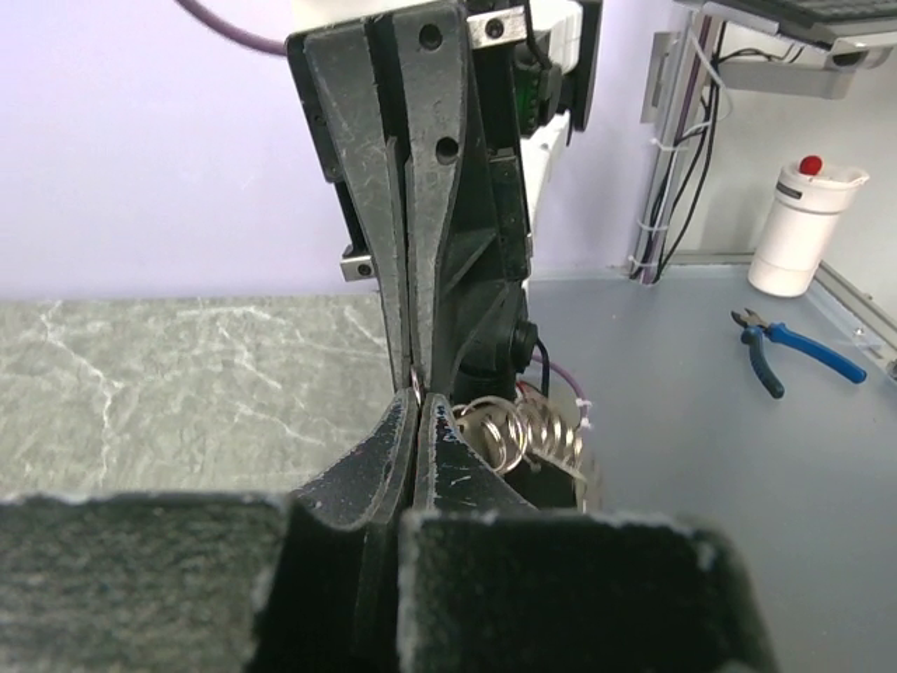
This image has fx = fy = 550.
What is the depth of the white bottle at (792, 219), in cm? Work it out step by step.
True span ≈ 7.9 cm
Endpoints: (770, 207), (828, 239)
Span in pixels = √((828 − 770)² + (239 − 207)²) = 66 px
Depth = focal length × true span ÷ span in pixels = 550 × 7.9 ÷ 66 = 65.8 cm
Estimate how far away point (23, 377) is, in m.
0.62
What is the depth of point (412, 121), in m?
0.17
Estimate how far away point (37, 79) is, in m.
0.63
